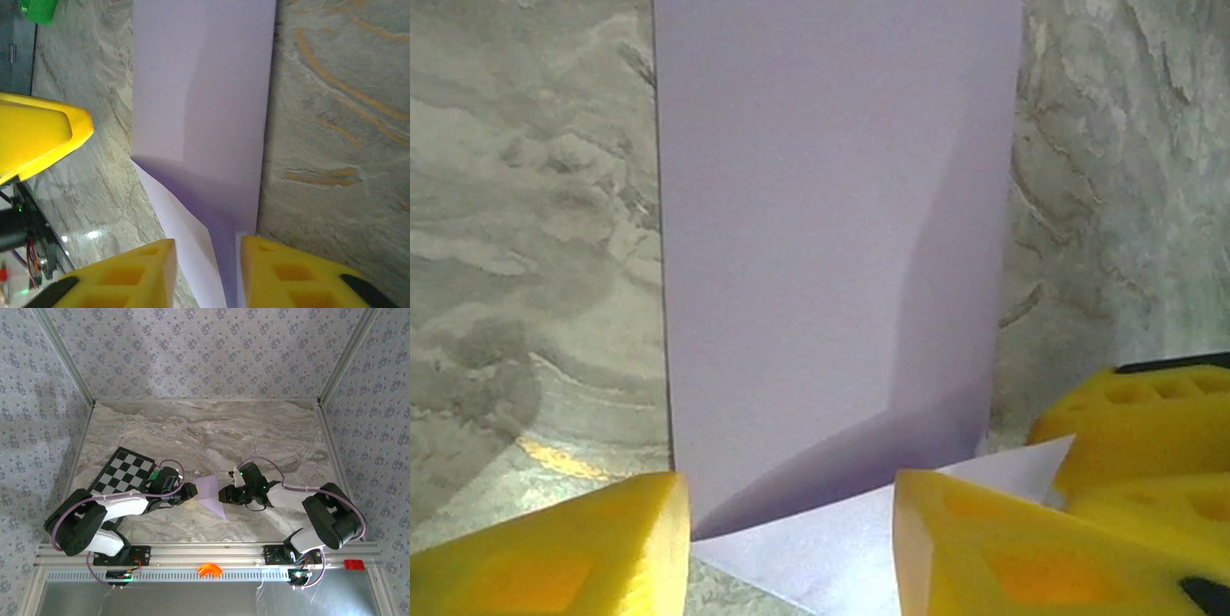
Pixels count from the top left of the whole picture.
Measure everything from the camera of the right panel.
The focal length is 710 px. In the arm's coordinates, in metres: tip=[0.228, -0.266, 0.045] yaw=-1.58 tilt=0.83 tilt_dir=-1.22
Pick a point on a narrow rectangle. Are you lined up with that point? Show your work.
Narrow rectangle: pixel (828, 190)
Where the gripper would land if lowered vertically: (650, 437)
Gap right in the picture ≈ 0.041 m
Gap up in the picture ≈ 0.037 m
Picture right, in the arm's axes = (cos(yaw), sin(yaw)) = (cos(-1.58), sin(-1.58)) = (-0.009, -1.000)
Picture up, in the arm's axes = (-sin(yaw), cos(yaw)) = (1.000, -0.009)
Move = gap right * picture right + gap up * picture up = 0.041 * (-0.009, -1.000) + 0.037 * (1.000, -0.009) = (0.037, -0.041) m
New position = tip + move = (0.228, -0.266) + (0.037, -0.041) = (0.265, -0.307) m
Distance to move = sqrt(0.037^2 + (-0.041)^2) = 0.055 m
Lined up (within 0.02 m)? 0.055 >= 0.02, so no
